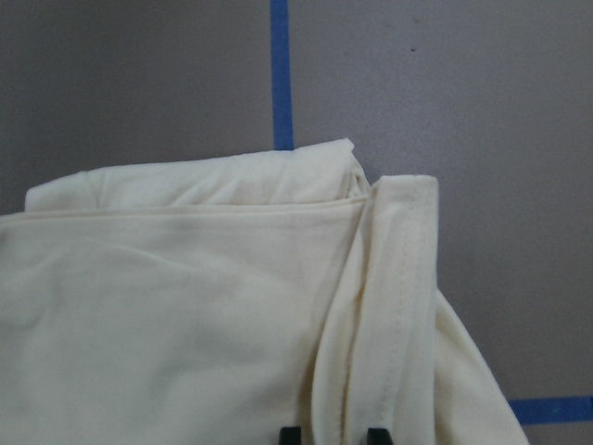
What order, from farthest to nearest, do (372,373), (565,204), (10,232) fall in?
(565,204) → (10,232) → (372,373)

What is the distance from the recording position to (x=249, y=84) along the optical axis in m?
0.23

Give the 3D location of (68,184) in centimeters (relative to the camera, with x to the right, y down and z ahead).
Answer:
(-10.5, -1.6, 19.5)

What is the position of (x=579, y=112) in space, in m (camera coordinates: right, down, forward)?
(0.150, -0.058, 0.227)

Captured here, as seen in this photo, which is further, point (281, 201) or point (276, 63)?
point (276, 63)

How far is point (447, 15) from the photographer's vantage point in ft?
0.80

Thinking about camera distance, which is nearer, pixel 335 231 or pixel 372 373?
pixel 372 373

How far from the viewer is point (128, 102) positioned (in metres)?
0.22

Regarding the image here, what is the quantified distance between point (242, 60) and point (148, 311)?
138mm

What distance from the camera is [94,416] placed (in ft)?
0.53

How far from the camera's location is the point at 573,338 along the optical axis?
188 mm

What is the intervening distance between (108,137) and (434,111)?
0.17 m

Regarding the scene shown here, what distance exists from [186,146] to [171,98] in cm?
2.9

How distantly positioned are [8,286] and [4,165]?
63 millimetres

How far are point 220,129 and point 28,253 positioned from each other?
0.337ft

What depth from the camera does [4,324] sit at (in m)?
0.17

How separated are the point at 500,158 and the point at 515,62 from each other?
62 millimetres

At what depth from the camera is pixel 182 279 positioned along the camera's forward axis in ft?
0.59

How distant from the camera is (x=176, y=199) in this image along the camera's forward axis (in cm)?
19.5

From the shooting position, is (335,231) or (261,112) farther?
(261,112)

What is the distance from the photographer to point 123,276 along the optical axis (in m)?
0.18

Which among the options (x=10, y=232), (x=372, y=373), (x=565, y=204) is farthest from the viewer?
(x=565, y=204)

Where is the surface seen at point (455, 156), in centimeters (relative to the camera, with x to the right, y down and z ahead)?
(7.9, -3.3, 21.5)
